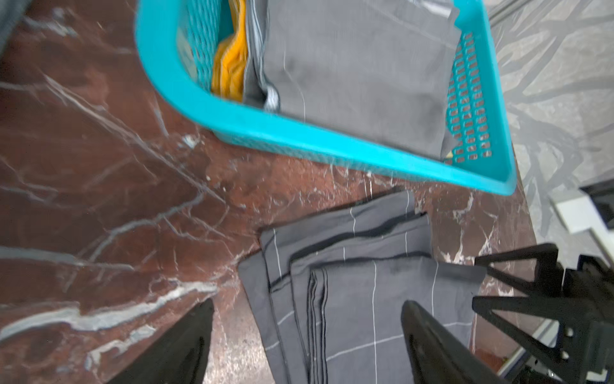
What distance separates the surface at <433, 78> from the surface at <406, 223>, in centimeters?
18.4 centimeters
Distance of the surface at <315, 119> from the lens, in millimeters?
165 millimeters
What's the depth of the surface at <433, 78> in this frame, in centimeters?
28.6 centimeters
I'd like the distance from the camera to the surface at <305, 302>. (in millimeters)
203 millimeters
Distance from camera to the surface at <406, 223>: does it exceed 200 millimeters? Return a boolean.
true
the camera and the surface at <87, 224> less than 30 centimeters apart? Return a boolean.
true
